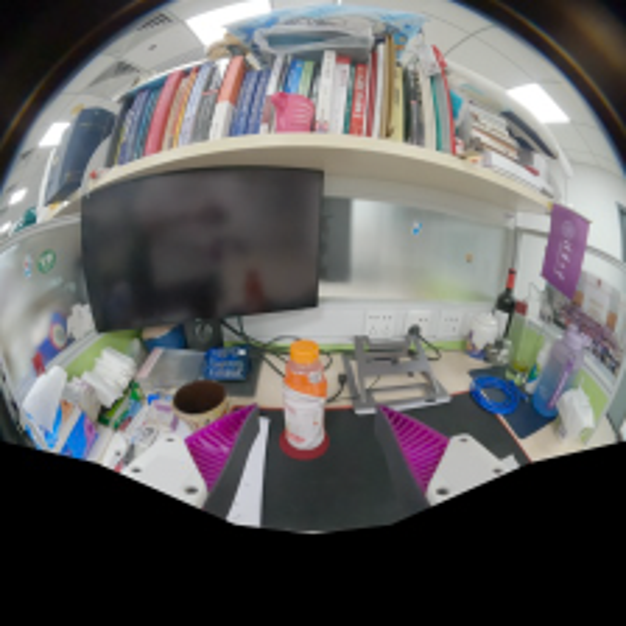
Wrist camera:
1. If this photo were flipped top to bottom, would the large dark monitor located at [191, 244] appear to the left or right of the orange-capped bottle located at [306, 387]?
left
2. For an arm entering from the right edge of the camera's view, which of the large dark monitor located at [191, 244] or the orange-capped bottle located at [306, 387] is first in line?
the orange-capped bottle
